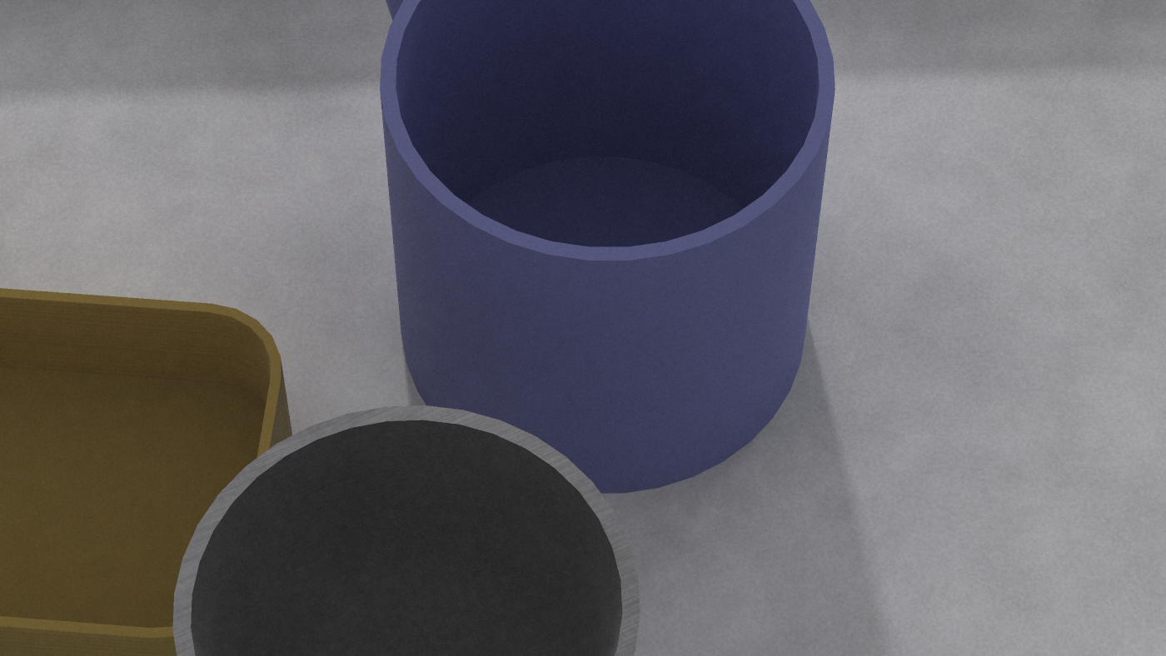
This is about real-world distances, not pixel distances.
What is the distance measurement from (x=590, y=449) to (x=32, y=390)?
0.12m

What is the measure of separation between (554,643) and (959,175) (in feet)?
0.55

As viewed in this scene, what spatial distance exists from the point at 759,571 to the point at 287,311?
0.384 feet

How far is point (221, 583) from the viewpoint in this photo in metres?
0.51

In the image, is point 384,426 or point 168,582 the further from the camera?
point 168,582

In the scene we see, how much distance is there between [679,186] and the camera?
2.128 ft

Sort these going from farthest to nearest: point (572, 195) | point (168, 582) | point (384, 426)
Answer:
1. point (572, 195)
2. point (168, 582)
3. point (384, 426)

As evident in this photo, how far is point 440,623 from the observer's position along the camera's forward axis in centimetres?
56.2

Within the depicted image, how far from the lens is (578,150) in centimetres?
65.0

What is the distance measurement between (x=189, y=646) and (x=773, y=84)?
18.2 cm

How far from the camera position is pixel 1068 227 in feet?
2.12

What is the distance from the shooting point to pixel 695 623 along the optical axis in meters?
0.59

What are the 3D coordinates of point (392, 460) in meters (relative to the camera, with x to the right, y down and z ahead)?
(-0.034, 0.023, 0.525)

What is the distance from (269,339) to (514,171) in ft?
0.26

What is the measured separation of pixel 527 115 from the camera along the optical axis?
0.64 metres

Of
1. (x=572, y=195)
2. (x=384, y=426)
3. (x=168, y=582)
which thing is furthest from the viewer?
(x=572, y=195)

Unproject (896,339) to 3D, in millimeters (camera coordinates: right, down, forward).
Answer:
(67, 2, 632)

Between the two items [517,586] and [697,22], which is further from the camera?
[697,22]

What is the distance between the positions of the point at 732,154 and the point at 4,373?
0.527 ft

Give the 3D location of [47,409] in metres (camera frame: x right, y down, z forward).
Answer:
(-0.111, 0.017, 0.618)

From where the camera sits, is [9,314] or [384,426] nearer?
[384,426]

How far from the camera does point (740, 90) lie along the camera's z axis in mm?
614

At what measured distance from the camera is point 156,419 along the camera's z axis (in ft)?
2.02
